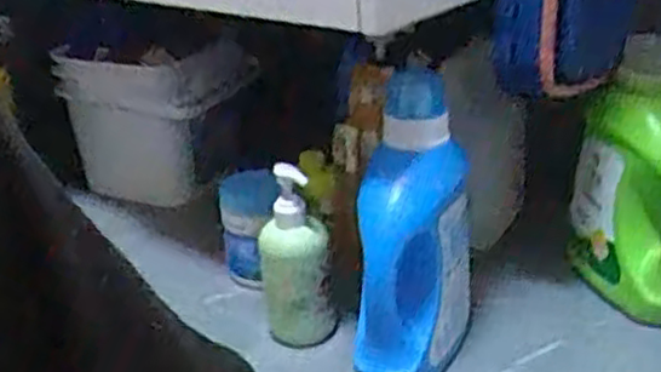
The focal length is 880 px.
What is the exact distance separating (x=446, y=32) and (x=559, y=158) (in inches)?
8.53

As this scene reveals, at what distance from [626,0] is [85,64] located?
2.193ft

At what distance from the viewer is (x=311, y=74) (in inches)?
40.20

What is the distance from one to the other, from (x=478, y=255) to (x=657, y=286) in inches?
7.59

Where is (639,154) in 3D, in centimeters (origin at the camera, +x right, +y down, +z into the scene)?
(31.6, -3.2, 88.5)

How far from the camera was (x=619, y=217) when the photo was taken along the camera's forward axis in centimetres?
90.5

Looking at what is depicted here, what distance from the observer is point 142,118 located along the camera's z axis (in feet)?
3.588

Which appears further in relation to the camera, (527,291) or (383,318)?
(527,291)

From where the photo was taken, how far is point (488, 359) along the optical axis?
851 millimetres

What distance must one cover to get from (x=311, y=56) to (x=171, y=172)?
0.761ft

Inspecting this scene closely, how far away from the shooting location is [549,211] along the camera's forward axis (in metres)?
0.966

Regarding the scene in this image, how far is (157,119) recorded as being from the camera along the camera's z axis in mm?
1088

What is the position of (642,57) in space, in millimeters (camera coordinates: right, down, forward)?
(300, -124, 837)

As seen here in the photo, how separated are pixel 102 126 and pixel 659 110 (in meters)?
0.657

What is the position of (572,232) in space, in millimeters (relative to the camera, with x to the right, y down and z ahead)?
(264, 50, 950)

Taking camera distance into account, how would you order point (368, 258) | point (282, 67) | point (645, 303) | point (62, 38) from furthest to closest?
point (62, 38) > point (282, 67) > point (645, 303) > point (368, 258)

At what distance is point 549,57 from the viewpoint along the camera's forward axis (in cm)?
83.3

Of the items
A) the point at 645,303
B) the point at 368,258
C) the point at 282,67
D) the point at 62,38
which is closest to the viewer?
the point at 368,258

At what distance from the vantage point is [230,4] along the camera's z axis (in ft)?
2.490

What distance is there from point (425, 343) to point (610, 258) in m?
0.261

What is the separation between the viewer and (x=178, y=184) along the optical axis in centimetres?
106.0

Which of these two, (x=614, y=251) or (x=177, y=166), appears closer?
(x=614, y=251)
